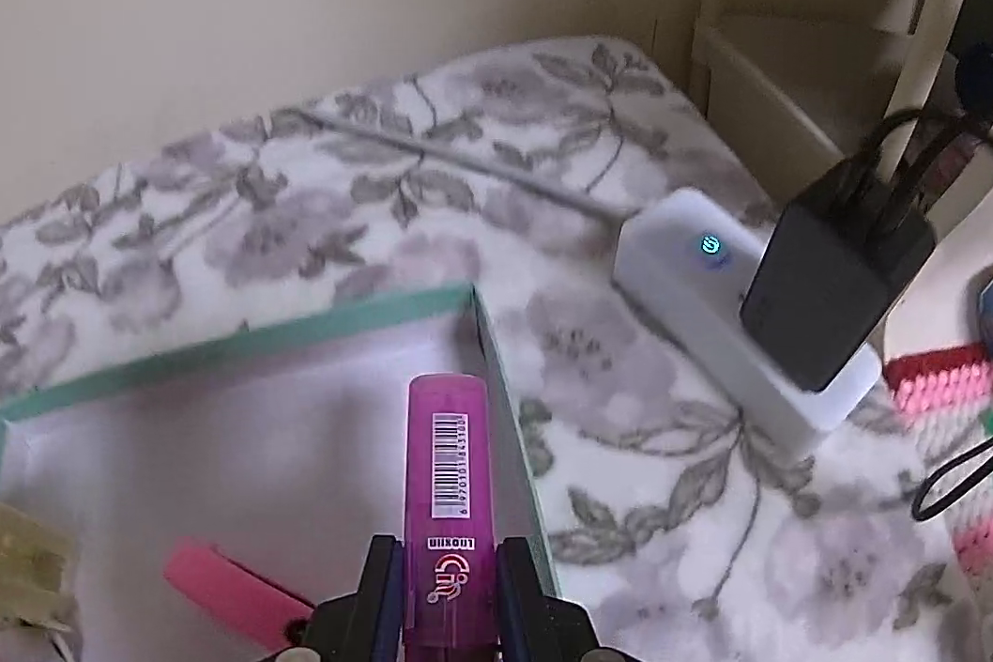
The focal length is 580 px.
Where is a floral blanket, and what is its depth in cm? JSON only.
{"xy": [741, 568], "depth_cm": 17.6}
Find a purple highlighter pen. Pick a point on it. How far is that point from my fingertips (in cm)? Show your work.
Where the fingertips would meet: pixel (446, 561), depth ≈ 12.9 cm
Purple highlighter pen: pixel (450, 496), depth ≈ 12.7 cm
Ahead = object depth - fingertip depth = 12.7 - 12.9 = -0.2 cm
Right of the fingertips ≈ 0.1 cm
Down from the fingertips ≈ -1.6 cm
Distance = sqrt(ahead^2 + right^2 + down^2) = sqrt((-0.2)^2 + 0.1^2 + (-1.6)^2) = 1.6 cm
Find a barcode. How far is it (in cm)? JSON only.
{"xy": [450, 428], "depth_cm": 13.8}
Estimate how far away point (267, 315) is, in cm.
25.2
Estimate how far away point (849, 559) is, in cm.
17.0
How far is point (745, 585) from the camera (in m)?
0.17
